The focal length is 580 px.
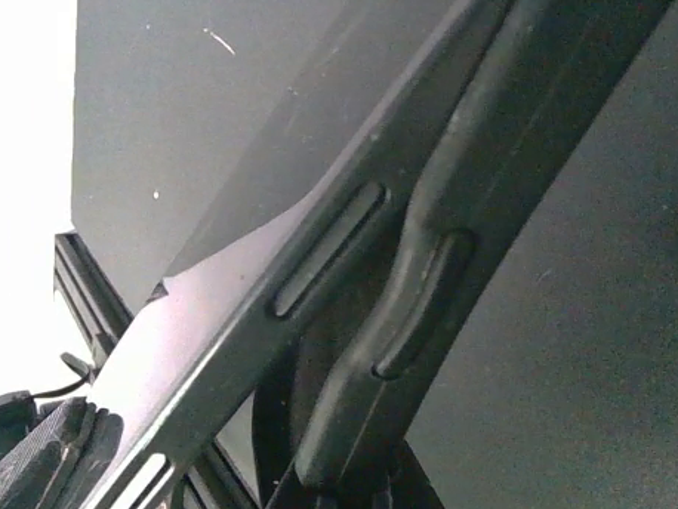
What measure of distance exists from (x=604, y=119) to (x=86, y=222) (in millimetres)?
521

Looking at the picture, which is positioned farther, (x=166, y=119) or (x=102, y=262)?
(x=102, y=262)

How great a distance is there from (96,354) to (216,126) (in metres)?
0.28

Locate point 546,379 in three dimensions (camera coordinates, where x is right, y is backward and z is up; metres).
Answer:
(0.057, -0.158, -0.034)

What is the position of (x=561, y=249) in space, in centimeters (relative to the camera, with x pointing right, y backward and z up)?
(5.9, -15.3, 0.1)

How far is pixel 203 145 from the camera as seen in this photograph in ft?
1.09

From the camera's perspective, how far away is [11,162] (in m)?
0.62

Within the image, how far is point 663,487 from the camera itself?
5.28 inches

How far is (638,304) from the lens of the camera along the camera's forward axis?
137mm

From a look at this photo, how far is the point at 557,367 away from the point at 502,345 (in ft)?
0.06

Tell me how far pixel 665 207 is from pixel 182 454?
11.7cm

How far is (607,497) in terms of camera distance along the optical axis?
146 millimetres

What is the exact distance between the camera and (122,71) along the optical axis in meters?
0.45

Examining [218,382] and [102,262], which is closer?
[218,382]

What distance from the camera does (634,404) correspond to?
0.14 metres

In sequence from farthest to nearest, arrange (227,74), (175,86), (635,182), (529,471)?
(175,86) → (227,74) → (529,471) → (635,182)

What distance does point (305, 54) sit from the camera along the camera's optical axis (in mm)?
244

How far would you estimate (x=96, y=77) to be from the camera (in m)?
0.50

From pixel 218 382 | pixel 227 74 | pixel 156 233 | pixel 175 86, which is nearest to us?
pixel 218 382

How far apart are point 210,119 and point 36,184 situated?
1.383ft

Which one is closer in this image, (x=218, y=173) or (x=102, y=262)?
(x=218, y=173)

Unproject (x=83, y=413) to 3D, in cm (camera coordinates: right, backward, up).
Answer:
(-4.5, -10.1, -2.8)

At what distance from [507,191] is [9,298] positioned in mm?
749
